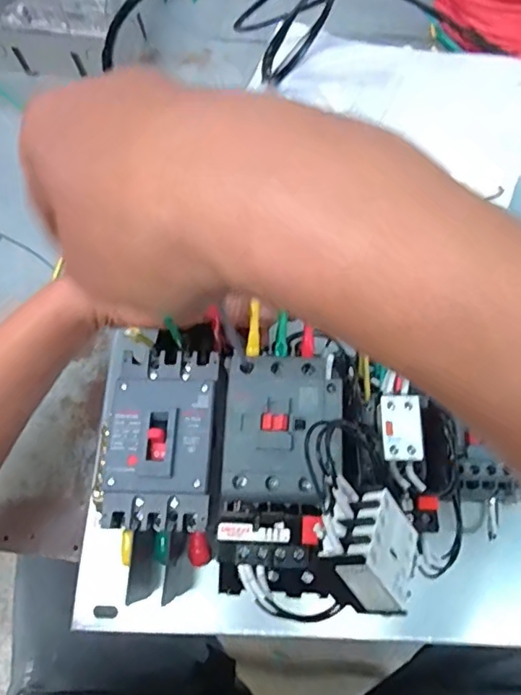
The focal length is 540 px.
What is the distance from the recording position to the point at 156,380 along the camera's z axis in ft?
1.35

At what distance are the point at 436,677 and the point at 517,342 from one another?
1.605 ft

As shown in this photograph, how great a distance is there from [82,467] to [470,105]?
498mm

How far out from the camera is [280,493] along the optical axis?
13.17 inches

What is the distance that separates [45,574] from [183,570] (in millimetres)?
162

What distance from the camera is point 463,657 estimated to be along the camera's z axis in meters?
0.48

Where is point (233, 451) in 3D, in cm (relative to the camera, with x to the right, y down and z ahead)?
(-1.6, 6.6, 34.2)

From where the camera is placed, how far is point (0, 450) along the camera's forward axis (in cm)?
37.6

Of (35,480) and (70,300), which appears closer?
(70,300)

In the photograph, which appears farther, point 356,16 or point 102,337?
point 356,16

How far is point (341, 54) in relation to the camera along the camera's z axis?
1.927 feet

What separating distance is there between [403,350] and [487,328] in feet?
0.06

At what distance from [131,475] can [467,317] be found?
321mm

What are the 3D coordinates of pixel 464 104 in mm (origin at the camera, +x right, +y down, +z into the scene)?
(203, -241, 528)

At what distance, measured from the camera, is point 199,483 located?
380mm

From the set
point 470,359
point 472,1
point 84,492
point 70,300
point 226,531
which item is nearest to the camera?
point 470,359

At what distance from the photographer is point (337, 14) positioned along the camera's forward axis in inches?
23.44

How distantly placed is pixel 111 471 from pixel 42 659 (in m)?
0.23

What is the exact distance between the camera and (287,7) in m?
0.49

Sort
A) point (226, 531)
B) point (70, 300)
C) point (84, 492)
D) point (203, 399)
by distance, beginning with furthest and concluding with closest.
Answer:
point (84, 492)
point (203, 399)
point (70, 300)
point (226, 531)

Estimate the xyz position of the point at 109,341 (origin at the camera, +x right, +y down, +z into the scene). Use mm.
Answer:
(-137, -6, 499)

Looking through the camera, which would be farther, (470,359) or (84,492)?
(84,492)

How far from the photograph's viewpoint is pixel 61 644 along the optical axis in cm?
48.6
